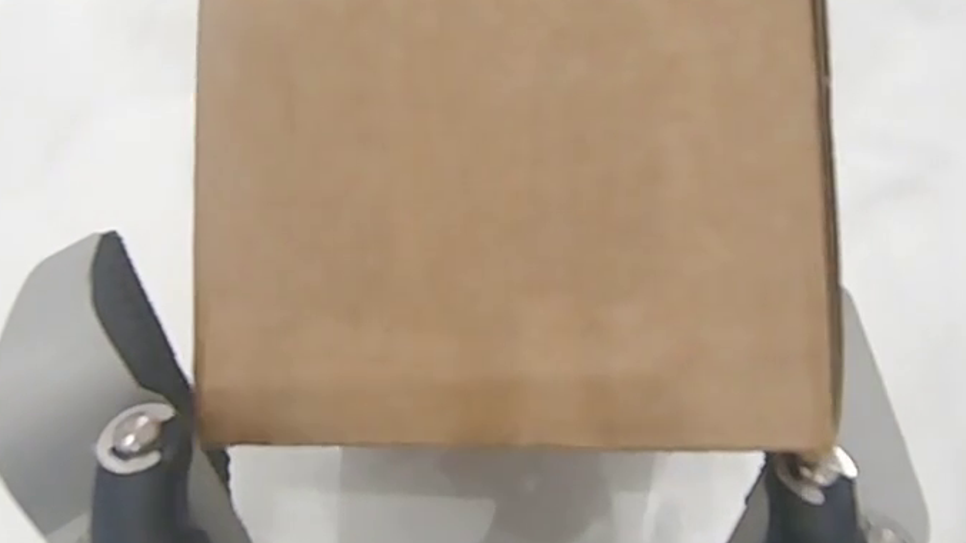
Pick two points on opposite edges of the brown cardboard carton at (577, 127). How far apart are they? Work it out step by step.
Physical size ≈ 8.3 cm
Edge pixels: (197, 127), (828, 127)
Size in the image = 828 - 197 = 631 px
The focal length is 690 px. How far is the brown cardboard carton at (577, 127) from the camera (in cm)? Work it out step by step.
Depth = focal length * physical size / size in the image = 690 * 8.3 / 631 = 9.1 cm
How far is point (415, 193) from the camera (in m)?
0.089
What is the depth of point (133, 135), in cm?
19.9
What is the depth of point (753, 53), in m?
0.084
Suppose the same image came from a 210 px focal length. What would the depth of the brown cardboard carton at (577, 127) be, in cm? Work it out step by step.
Depth = focal length * physical size / size in the image = 210 * 8.3 / 631 = 2.8 cm
